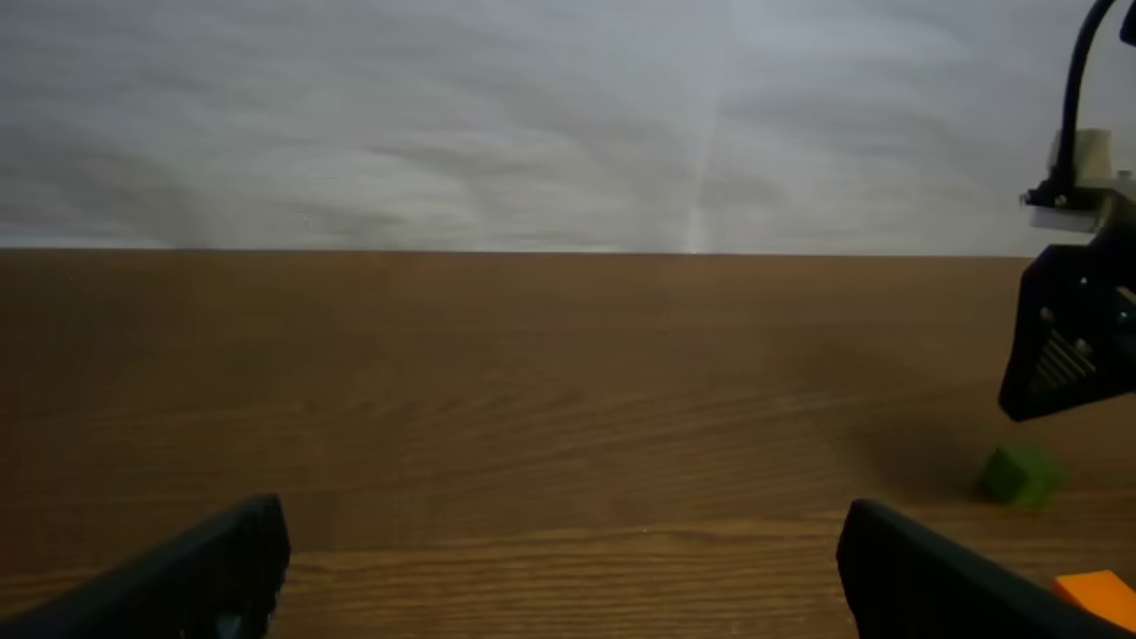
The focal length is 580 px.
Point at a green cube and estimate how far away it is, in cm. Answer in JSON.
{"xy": [1025, 474], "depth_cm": 34.6}
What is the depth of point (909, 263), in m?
0.701
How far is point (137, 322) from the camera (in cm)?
47.0
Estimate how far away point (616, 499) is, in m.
0.336
